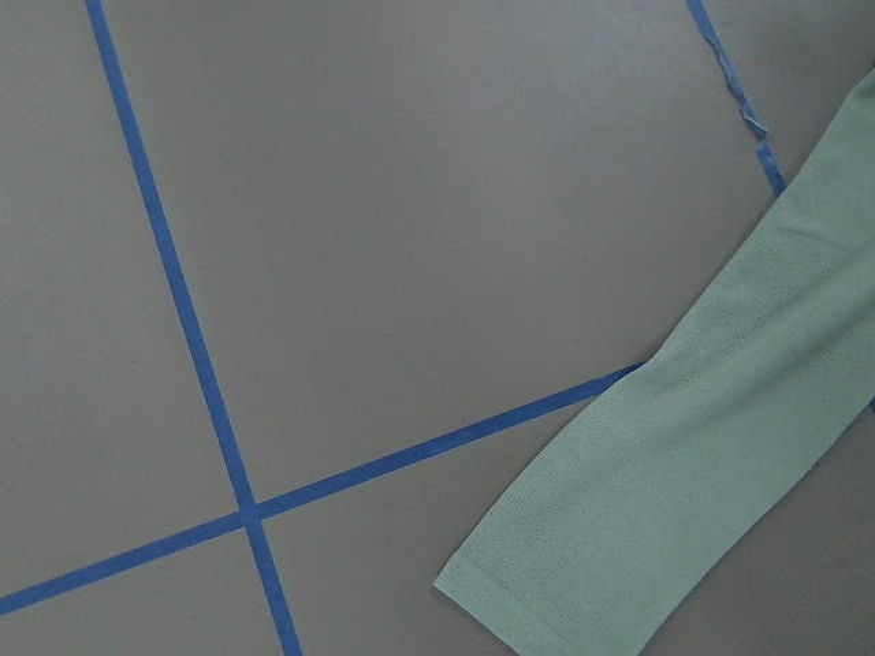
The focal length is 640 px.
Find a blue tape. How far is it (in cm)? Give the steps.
Location: (414, 454)
Edge pixels: (260, 511), (626, 375)
Size in the image = sqrt((626 - 260)^2 + (511 - 375)^2) = 390 px
Actual size ≈ 24.3 cm
Distance from the camera = focal length * actual size / size in the image = 640 * 24.3 / 390 = 39.9 cm
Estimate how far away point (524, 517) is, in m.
0.387
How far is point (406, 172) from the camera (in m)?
0.425
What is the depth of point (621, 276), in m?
0.419
